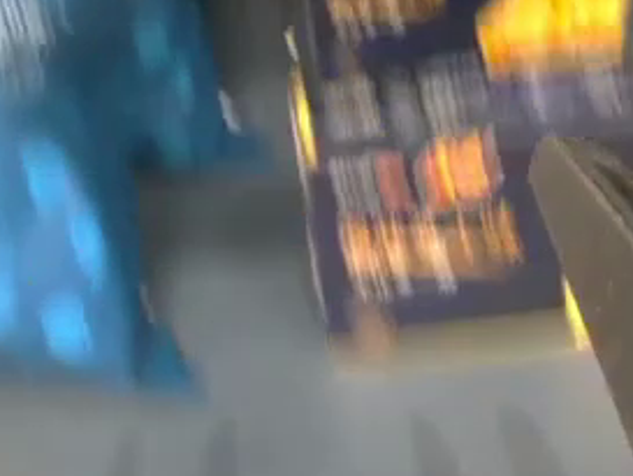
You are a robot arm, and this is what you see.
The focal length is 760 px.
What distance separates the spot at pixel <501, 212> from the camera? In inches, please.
10.7in
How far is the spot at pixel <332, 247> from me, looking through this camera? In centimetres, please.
27.6cm
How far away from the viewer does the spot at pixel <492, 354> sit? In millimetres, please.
311mm
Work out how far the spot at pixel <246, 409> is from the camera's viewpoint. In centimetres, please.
29.9cm
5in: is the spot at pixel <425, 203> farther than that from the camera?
Yep
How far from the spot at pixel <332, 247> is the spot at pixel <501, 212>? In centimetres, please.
5.7cm
